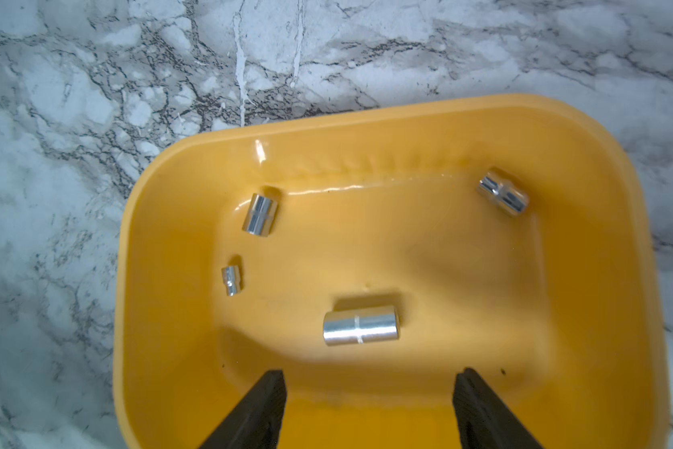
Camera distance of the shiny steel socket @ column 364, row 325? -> 16.7 cm
